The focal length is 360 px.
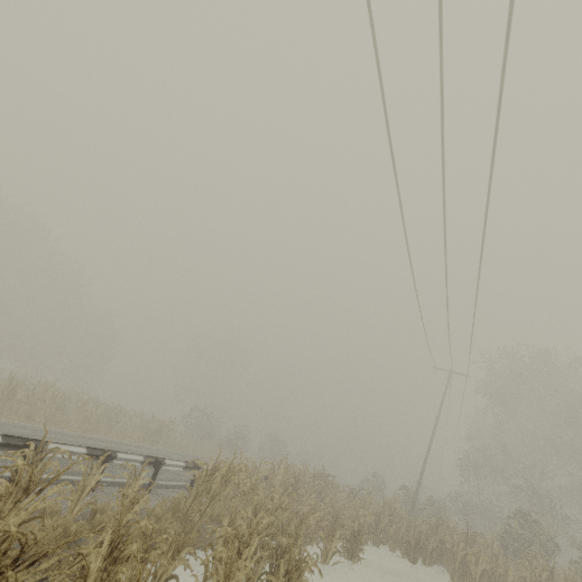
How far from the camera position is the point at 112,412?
24240mm

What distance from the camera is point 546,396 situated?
28.5 metres

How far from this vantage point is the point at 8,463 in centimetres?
836

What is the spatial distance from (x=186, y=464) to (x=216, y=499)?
4381mm

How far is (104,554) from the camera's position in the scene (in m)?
4.36

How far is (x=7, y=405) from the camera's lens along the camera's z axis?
17762 mm

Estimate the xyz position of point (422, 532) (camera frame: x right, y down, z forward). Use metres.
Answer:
(5.19, 9.54, 13.33)

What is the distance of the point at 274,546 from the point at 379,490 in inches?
1220

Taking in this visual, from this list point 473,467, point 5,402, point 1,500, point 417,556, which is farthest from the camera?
point 473,467

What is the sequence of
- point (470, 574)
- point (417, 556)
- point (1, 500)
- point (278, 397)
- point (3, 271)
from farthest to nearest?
point (278, 397)
point (3, 271)
point (417, 556)
point (470, 574)
point (1, 500)

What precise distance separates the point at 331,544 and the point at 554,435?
26.3m

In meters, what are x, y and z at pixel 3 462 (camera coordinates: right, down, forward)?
(-6.46, 3.93, 8.33)

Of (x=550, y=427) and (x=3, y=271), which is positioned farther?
(x=3, y=271)

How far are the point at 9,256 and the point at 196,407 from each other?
2583 centimetres

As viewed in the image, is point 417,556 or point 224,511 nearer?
point 224,511

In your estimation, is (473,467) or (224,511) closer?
(224,511)

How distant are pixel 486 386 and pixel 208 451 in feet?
83.2
